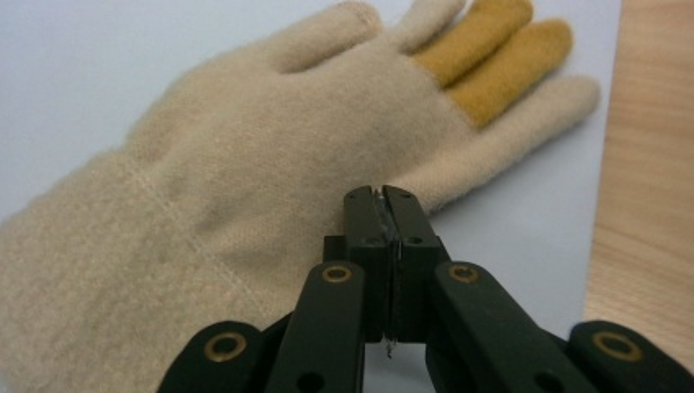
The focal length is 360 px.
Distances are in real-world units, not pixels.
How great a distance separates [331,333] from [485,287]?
1.17 inches

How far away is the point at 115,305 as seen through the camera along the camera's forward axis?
0.319 ft

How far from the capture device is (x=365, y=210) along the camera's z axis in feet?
0.307

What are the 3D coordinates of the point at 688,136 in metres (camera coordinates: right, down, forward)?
(0.147, -0.026, 0.152)

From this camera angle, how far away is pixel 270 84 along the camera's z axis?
11.9cm

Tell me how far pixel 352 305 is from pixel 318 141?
0.203 ft

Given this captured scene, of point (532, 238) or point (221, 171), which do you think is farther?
point (532, 238)

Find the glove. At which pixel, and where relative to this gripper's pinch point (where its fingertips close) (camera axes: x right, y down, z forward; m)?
(270, 182), offset (-0.032, -0.011, -0.005)

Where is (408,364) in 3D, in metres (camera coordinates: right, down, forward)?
(0.019, 0.053, 0.111)

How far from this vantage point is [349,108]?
0.375 ft

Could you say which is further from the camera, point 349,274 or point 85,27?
point 85,27

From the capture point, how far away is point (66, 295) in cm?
9.7

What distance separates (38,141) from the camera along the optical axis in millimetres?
160

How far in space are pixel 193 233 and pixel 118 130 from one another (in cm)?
8.8

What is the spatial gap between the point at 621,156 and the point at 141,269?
0.616ft

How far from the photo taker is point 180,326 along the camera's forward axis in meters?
0.099

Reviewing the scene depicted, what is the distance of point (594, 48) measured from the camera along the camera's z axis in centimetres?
16.7
